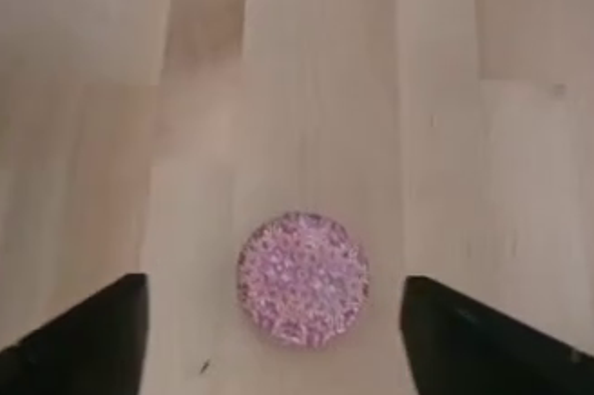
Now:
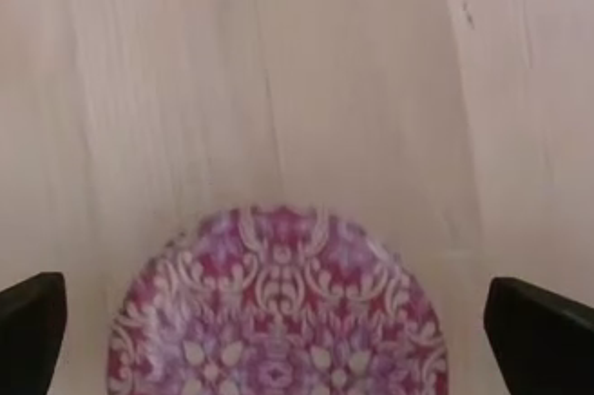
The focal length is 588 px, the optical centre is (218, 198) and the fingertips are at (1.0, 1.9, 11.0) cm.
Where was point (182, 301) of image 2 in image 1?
[273, 239]
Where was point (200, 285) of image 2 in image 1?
[280, 235]
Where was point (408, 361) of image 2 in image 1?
[354, 277]
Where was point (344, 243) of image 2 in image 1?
[336, 231]
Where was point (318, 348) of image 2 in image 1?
[320, 268]
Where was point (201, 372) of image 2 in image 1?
[275, 267]
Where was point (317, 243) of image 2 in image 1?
[326, 229]
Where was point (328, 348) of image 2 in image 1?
[324, 269]
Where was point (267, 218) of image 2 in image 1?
[309, 217]
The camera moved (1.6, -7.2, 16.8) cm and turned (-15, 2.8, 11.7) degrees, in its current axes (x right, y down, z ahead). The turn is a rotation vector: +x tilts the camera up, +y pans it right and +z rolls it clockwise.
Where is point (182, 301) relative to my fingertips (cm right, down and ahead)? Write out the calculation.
In image 1: (273, 239)
Lens distortion: small
Without the rotation = (273, 239) rotated by (15, -2.8, -11.7) degrees = (236, 75)
Parallax in y = 75 - 301 = -226 px
Pixels from centre = 75 - 198 = -123 px
Depth = (focal length × move down - pixels from centre × move ahead) / parallax = (588 × (-7.2) - (-123) × 16.8) / (-226) = (-4233.6 - (-2066.4)) / (-226) = -2167.2 / (-226) = 9.6 cm
Right of the camera = (x - centre x) × depth / focal length = (182 - 218) × 9.6 / 588 = -0.6 cm
Down from the camera = (y - centre y) × depth / focal length = (301 - 198) × 9.6 / 588 = 1.7 cm
Offset = (right, down, depth) - fingertips = (-0.6, 1.7, 9.6) - (1.0, 1.9, 11.0) = (-1.6, -0.2, -1.4) cm
Is that point where the fingertips would close? yes
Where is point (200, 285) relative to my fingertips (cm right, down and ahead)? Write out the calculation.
In image 1: (280, 235)
Lens distortion: small
Without the rotation = (280, 235) rotated by (15, -2.8, -11.7) degrees = (242, 70)
Parallax in y = 70 - 285 = -215 px
Pixels from centre = 70 - 198 = -128 px
Depth = (focal length × move down - pixels from centre × move ahead) / parallax = (588 × (-7.2) - (-128) × 16.8) / (-215) = (-4233.6 - (-2150.4)) / (-215) = -2083.2 / (-215) = 9.7 cm
Right of the camera = (x - centre x) × depth / focal length = (200 - 218) × 9.7 / 588 = -0.3 cm
Down from the camera = (y - centre y) × depth / focal length = (285 - 198) × 9.7 / 588 = 1.4 cm
Offset = (right, down, depth) - fingertips = (-0.3, 1.4, 9.7) - (1.0, 1.9, 11.0) = (-1.3, -0.5, -1.3) cm
Is that point where the fingertips would close? yes
